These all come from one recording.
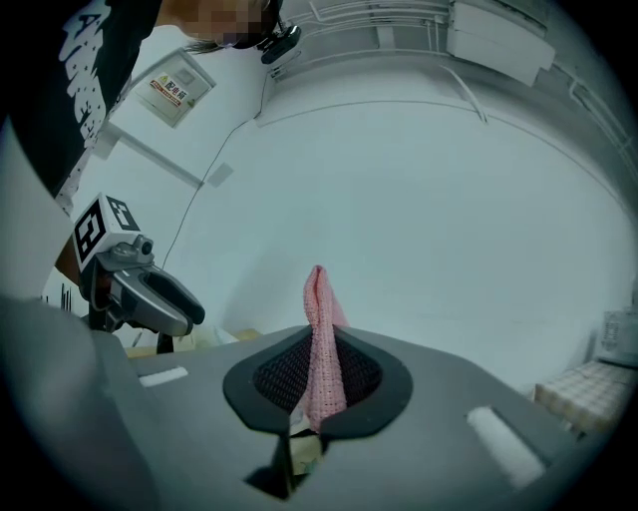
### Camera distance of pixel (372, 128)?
63.6 cm

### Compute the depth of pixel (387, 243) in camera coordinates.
48.9 cm

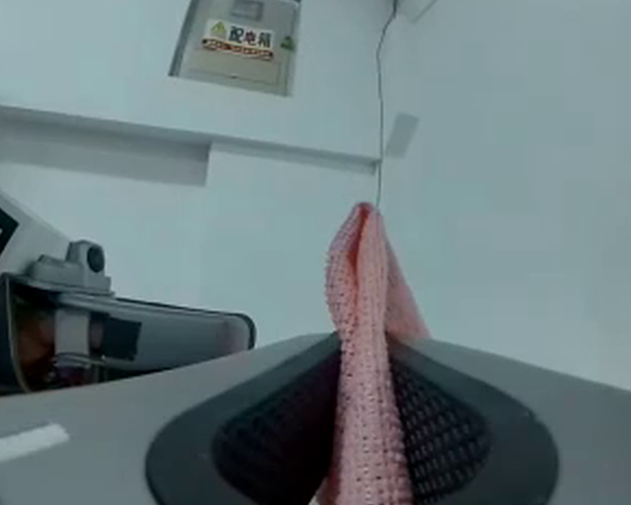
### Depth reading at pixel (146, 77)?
99.6 cm

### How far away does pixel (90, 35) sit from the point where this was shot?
92.3 cm

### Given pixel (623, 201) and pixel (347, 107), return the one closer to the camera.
Pixel (623, 201)

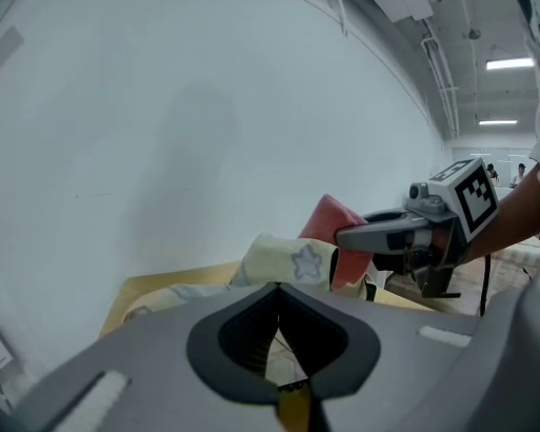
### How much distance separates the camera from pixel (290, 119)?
53.0 cm

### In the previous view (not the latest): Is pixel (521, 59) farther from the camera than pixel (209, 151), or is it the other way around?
Pixel (209, 151)

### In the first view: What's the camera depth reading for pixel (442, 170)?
47.1 cm

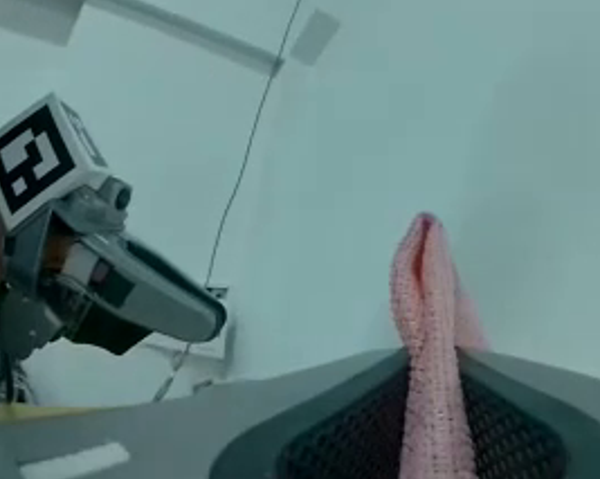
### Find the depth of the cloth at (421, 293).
10.2 cm

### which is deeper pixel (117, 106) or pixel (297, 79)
Pixel (297, 79)

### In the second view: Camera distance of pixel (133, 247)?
112.4 cm

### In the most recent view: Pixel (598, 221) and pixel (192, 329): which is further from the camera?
Pixel (598, 221)

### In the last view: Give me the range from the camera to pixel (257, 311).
118.6 cm

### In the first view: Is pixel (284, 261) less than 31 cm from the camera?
No

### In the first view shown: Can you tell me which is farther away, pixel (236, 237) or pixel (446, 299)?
Pixel (236, 237)

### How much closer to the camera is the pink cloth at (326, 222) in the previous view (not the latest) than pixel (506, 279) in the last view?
25.4 cm

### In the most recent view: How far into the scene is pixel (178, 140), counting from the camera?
108.6 cm

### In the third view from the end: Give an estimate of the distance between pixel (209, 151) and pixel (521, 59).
105.4 cm

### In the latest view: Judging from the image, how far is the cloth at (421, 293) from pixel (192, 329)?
17.6 cm

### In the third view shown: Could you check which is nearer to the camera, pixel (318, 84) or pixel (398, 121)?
Pixel (318, 84)

